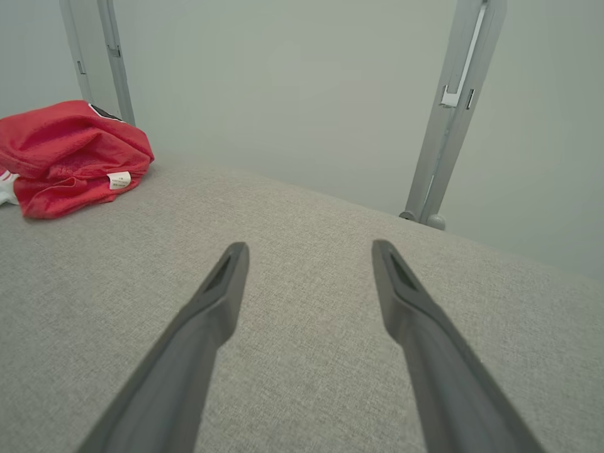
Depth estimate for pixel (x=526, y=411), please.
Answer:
Around 7.5 in.
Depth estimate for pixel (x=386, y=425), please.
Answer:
Around 7.1 in.
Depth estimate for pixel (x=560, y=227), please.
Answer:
Around 22.5 in.
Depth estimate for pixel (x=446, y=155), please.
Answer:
Around 24.4 in.
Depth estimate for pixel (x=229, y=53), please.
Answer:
Around 30.1 in.
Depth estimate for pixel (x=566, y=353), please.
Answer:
Around 9.1 in.
